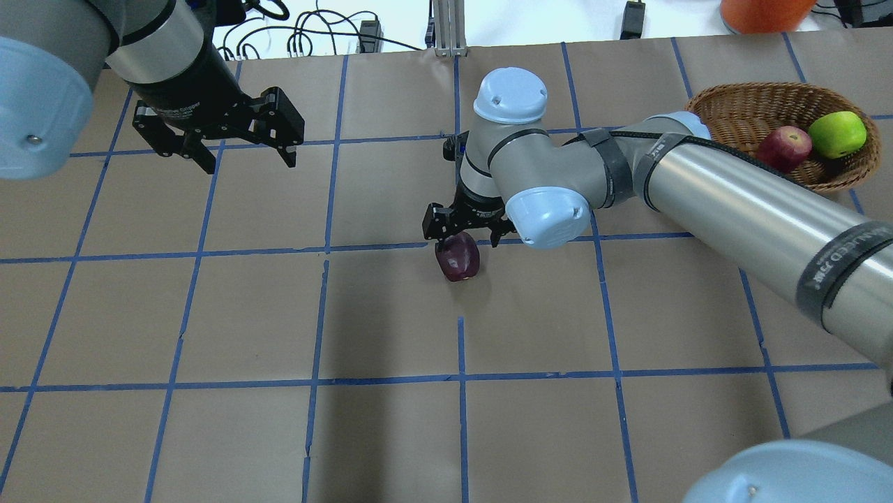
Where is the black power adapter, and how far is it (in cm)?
(632, 26), 115.3 cm
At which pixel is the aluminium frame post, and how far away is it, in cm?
(450, 27), 99.5 cm
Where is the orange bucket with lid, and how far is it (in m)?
(745, 17), 1.105 m
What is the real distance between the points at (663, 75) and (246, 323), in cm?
95.1
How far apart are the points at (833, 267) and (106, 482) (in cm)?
94.8
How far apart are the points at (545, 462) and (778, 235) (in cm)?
50.9
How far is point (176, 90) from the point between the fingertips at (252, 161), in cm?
16.3
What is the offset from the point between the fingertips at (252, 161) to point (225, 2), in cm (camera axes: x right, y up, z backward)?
2.3, 12.0, 11.5
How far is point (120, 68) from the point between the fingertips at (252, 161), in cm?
19.2
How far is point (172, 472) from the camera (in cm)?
74.9
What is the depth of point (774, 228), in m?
0.347
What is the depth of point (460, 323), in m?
0.824
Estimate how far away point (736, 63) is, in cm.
102.0
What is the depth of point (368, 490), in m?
0.726
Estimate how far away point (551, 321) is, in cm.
81.9
